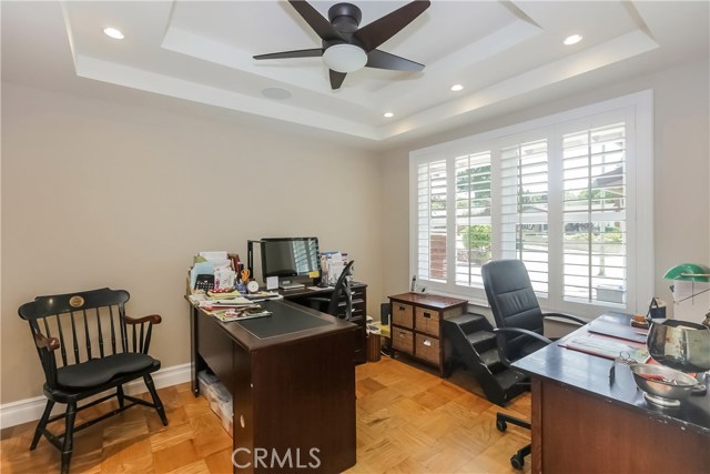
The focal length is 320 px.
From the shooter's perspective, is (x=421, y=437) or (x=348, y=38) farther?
(x=421, y=437)

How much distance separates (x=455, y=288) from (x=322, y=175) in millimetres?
1981

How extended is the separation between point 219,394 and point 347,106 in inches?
110

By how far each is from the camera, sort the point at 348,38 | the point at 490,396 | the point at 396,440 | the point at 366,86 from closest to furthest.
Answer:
the point at 348,38 → the point at 396,440 → the point at 490,396 → the point at 366,86

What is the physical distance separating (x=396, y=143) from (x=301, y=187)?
131 centimetres

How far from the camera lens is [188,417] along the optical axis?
2404 millimetres

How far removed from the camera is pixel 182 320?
2973mm

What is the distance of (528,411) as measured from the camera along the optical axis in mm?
2471

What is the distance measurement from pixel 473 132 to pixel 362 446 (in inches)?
116

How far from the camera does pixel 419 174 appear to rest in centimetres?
390

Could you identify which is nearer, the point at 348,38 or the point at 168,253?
the point at 348,38

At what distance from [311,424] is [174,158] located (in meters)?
2.51

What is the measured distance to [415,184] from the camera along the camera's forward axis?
155 inches

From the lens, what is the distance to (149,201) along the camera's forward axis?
282 cm

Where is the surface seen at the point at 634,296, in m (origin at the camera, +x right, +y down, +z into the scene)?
(2.02, 0.43, 2.35)

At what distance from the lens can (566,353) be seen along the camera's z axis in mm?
1562

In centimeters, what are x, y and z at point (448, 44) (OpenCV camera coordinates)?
(70, -144, 244)

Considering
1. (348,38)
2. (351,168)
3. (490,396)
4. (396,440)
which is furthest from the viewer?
(351,168)

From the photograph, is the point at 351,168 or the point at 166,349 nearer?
the point at 166,349

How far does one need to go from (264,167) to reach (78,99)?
1.54 metres

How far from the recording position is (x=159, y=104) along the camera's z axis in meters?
2.75

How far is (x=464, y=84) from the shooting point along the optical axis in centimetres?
276

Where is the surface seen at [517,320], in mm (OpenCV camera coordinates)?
(1142, 585, 2281)
